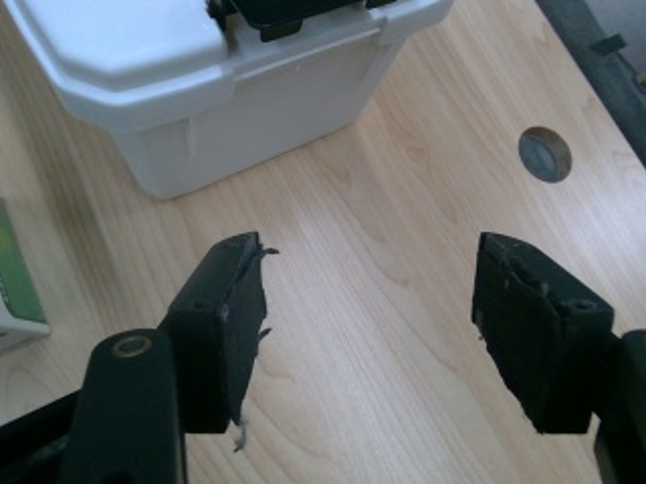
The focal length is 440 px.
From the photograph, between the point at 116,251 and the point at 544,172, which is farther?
the point at 544,172

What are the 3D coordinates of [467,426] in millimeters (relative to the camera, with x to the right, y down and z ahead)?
(92, 118, 277)

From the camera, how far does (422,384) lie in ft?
0.912

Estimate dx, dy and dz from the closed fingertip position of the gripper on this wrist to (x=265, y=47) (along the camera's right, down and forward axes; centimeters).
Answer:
(-3.3, -7.9, 5.1)

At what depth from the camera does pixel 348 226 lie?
0.968 ft

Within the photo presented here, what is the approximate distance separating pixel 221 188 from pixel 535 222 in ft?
0.760

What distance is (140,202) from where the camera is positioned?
0.271 metres

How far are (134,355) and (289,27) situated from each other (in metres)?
0.130

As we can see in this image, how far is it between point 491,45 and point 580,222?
6.46 inches

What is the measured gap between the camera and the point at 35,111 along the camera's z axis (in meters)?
0.272

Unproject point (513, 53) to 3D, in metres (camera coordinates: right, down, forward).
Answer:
(0.162, -0.160, 0.367)

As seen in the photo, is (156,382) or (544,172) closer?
(156,382)

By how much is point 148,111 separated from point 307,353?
16.9cm

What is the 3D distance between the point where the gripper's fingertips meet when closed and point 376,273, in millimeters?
181

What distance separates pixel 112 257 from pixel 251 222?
8.4 centimetres

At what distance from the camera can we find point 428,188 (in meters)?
0.315

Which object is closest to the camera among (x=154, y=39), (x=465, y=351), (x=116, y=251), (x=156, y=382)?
(x=156, y=382)

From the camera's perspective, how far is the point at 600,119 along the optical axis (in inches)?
14.48

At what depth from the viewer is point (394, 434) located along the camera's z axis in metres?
0.266

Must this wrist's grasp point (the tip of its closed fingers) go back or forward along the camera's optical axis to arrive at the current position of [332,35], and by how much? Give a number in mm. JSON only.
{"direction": "forward", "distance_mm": 63}

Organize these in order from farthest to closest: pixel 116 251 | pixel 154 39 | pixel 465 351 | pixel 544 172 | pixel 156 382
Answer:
pixel 544 172, pixel 465 351, pixel 116 251, pixel 154 39, pixel 156 382

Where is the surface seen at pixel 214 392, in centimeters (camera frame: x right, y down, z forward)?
(-1.8, 2.5, 7.3)

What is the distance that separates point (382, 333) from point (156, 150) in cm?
17.2

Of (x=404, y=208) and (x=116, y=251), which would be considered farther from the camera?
(x=404, y=208)

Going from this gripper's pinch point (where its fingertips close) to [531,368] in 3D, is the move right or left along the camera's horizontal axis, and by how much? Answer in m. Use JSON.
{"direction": "right", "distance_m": 0.025}

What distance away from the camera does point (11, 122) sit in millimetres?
268

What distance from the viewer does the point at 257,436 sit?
251 mm
